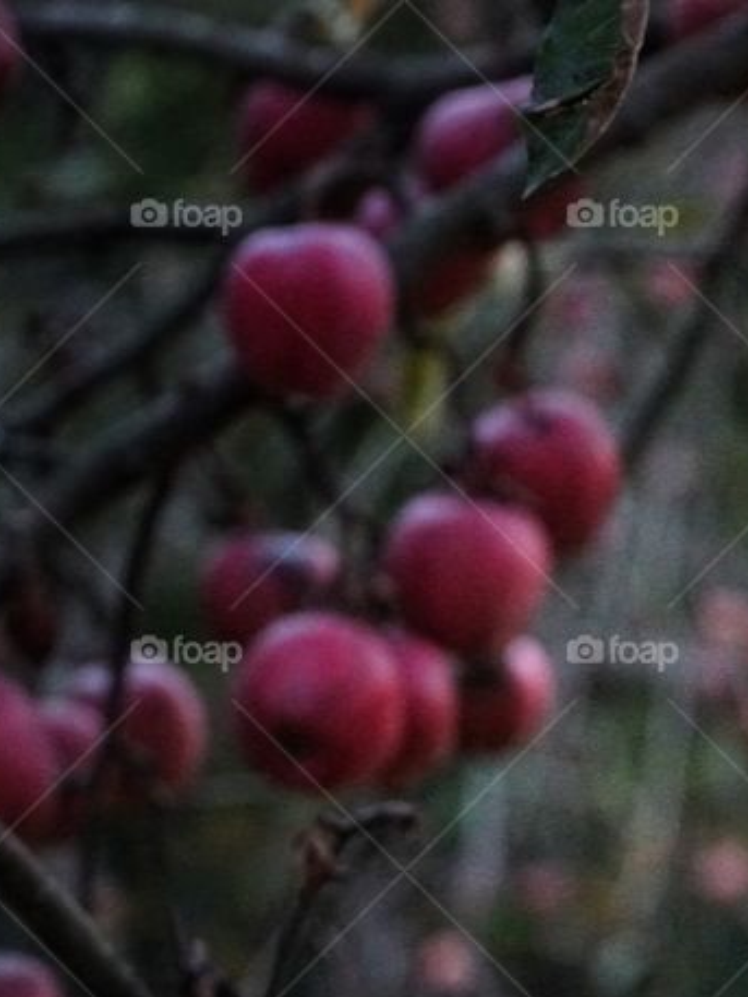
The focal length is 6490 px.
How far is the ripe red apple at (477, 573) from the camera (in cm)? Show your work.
Edges: (382, 569), (552, 569)
True span ≈ 5.8 cm
Apparent span = 552 - 382 = 170 px
Distance = focal length × true span / apparent span = 6490 × 5.8 / 170 = 221.4 cm
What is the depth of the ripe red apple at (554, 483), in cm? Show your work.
Edges: (476, 417), (609, 518)
True span ≈ 5.8 cm
Apparent span = √((609 - 476)² + (518 - 417)²) = 167 px
Distance = focal length × true span / apparent span = 6490 × 5.8 / 167 = 225.4 cm
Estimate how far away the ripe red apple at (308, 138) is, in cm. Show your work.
Edges: (238, 116), (370, 116)
True span ≈ 4.8 cm
Apparent span = 370 - 238 = 132 px
Distance = focal length × true span / apparent span = 6490 × 4.8 / 132 = 236.0 cm
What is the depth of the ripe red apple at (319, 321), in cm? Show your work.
Edges: (221, 310), (396, 310)
True span ≈ 5.9 cm
Apparent span = 396 - 221 = 175 px
Distance = focal length × true span / apparent span = 6490 × 5.9 / 175 = 218.8 cm
